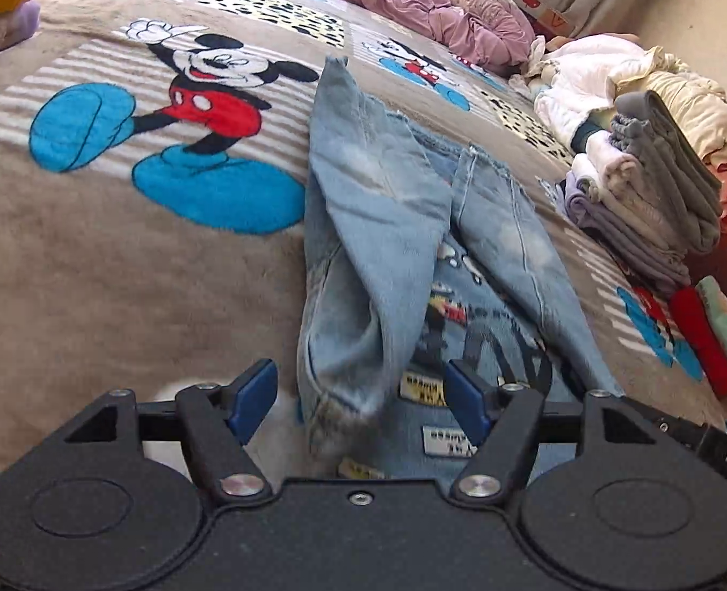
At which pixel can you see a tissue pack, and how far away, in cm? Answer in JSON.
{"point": null, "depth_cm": null}
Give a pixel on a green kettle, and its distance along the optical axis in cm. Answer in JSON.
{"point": null, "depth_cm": null}
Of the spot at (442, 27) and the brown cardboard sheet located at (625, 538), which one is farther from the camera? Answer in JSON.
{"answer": null}
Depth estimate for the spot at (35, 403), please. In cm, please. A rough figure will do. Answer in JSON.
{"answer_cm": 11}
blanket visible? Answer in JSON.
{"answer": true}
